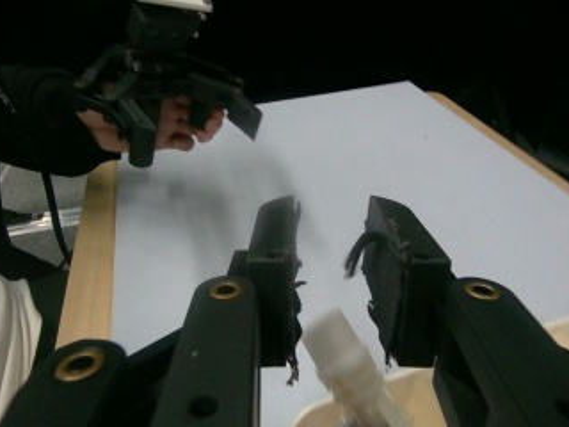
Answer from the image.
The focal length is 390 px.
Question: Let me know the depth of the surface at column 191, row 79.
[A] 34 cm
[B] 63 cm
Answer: [A]

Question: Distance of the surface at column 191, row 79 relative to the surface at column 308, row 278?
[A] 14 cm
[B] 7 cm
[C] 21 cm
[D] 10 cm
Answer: [C]

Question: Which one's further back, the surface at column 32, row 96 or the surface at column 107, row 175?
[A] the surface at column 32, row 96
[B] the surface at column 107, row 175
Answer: [B]

